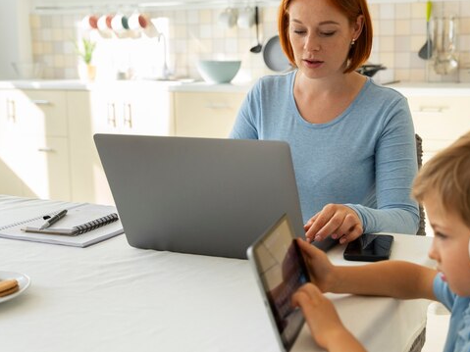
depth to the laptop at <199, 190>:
178 cm
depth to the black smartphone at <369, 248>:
182 cm
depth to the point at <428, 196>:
157 cm
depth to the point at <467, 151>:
154 cm
